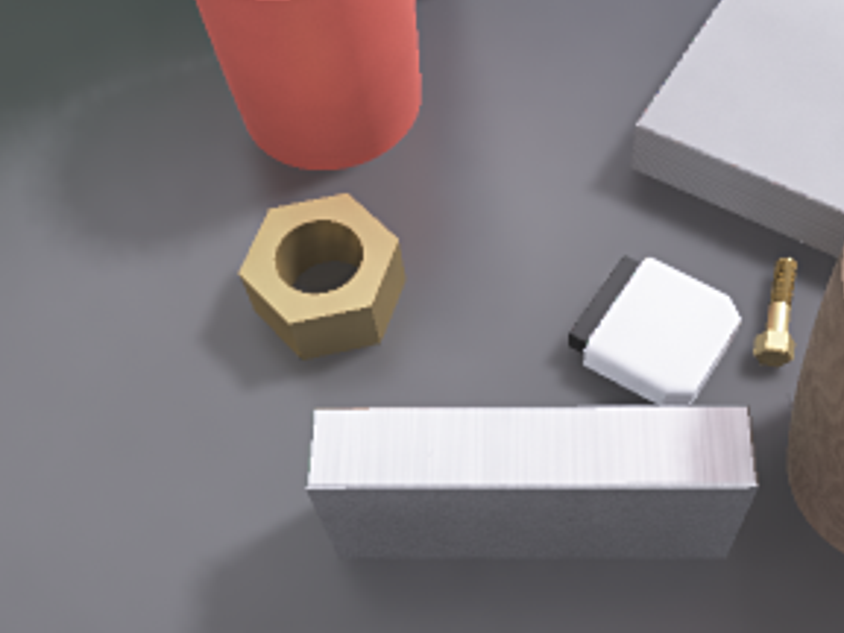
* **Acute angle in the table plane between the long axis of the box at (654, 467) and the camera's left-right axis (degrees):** 2
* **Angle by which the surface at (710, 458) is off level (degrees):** 0
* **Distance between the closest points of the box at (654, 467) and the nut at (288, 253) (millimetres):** 41
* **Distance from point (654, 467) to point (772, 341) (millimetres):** 76
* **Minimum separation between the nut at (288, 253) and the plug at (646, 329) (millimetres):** 51
